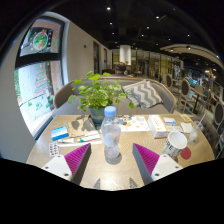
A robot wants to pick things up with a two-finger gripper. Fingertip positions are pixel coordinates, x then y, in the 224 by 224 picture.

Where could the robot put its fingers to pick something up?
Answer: [[96, 120], [125, 118]]

